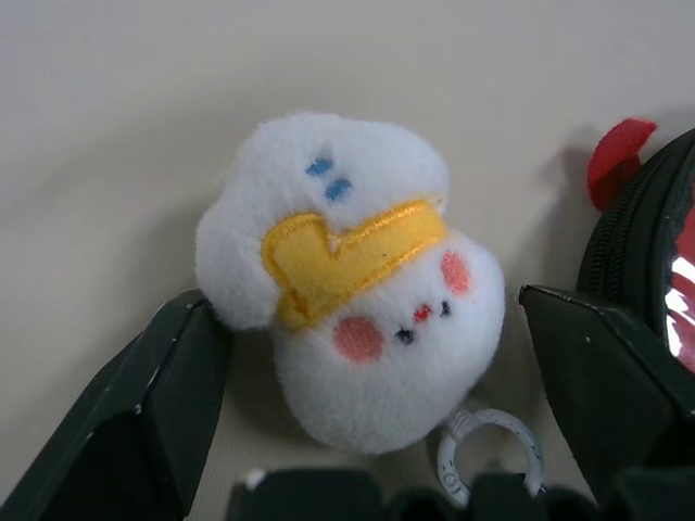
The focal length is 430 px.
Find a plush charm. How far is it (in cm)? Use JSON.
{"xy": [353, 277], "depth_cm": 7.7}
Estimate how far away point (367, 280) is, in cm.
7.7
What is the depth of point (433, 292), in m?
0.08
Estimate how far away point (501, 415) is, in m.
0.10
